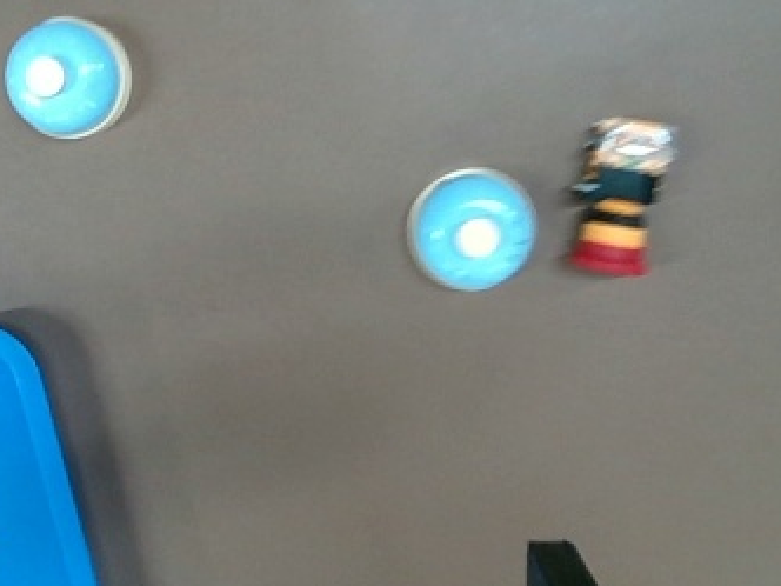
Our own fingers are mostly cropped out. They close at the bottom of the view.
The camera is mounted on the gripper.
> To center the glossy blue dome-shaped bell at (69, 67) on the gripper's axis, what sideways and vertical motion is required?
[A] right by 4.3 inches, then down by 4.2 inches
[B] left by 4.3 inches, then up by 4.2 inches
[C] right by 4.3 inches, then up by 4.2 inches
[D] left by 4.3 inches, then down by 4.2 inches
[B]
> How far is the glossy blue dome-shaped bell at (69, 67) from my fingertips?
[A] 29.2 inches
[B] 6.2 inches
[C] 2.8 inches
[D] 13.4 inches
[D]
